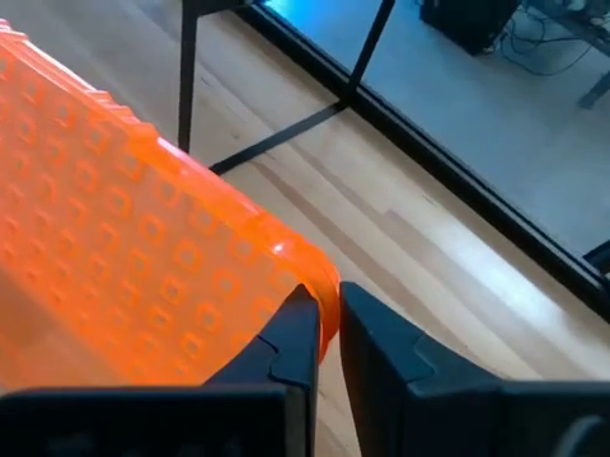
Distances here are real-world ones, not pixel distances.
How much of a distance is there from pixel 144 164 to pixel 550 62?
100.99 inches

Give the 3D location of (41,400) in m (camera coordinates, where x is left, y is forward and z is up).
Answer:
(0.022, 0.034, -0.014)

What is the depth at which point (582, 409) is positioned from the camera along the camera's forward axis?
36 mm

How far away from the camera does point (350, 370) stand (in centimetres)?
9.0

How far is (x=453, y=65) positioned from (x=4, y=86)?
6.421 feet

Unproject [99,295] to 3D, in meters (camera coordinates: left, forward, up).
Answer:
(0.087, 0.171, -0.028)

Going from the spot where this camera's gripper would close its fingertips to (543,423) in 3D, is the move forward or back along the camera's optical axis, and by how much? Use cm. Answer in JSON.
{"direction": "back", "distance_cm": 7.3}

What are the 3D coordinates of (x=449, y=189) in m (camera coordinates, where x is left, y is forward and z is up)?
(-0.135, 0.390, 0.036)

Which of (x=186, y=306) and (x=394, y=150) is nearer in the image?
(x=186, y=306)

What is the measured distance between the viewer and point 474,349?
0.298 meters

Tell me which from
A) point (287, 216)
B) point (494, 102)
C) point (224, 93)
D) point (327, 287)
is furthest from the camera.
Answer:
point (494, 102)

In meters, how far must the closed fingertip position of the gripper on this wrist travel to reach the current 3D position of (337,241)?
0.205

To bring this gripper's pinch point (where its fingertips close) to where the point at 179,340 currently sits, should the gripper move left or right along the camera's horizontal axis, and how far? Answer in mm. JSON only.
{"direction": "left", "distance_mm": 55}

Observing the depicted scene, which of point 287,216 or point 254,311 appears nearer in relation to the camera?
point 254,311

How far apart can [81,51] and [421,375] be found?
1.339 feet

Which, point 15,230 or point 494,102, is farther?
point 494,102

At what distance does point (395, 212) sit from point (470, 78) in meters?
1.736

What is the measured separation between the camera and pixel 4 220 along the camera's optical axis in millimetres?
188

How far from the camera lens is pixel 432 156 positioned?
390 mm

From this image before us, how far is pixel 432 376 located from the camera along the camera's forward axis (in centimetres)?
6.1

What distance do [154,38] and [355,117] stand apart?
8.25 inches

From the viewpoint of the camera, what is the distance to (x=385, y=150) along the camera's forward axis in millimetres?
394

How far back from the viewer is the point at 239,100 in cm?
37.3

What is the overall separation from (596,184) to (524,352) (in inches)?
66.24

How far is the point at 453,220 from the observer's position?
36.8cm

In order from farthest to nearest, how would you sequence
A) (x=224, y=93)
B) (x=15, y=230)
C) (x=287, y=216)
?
1. (x=224, y=93)
2. (x=287, y=216)
3. (x=15, y=230)

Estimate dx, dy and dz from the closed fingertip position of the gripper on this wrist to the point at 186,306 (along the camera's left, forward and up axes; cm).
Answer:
(5.1, 4.2, -1.0)
